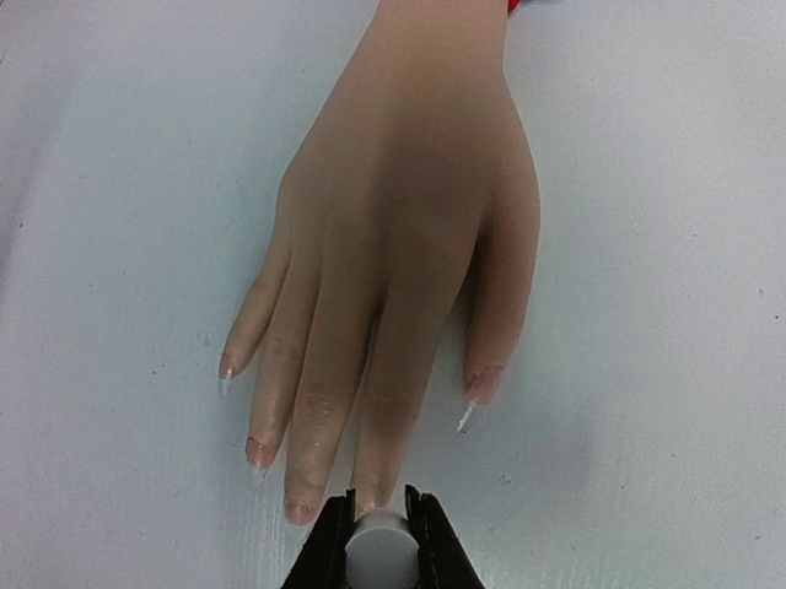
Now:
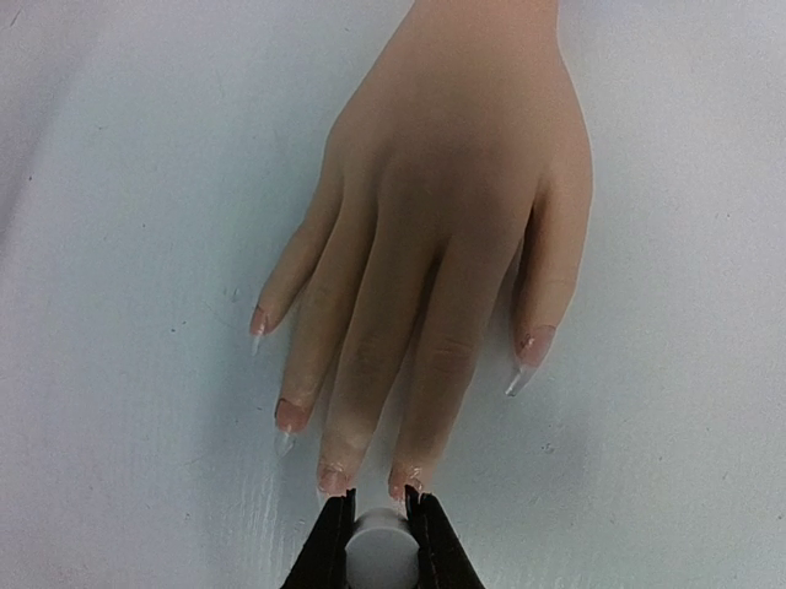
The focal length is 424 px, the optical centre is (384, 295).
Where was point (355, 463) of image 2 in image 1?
[316, 496]
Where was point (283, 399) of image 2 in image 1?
[251, 438]
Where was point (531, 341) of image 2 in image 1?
[476, 382]
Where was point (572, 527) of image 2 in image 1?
[532, 554]
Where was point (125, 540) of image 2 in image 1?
[124, 564]
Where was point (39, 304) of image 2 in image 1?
[35, 347]
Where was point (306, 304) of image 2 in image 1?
[264, 352]
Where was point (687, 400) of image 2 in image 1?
[649, 429]
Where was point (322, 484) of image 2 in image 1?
[288, 515]
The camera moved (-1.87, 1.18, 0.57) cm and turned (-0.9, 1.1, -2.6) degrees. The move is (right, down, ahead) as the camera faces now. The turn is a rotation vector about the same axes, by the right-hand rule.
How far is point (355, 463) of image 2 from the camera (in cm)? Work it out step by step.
Same point in image 1: (316, 496)
Lens distortion: too large to triangulate
Depth ≈ 11.8 cm
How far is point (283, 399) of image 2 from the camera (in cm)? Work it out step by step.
Same point in image 1: (251, 438)
Lens distortion: too large to triangulate
Depth ≈ 13.1 cm
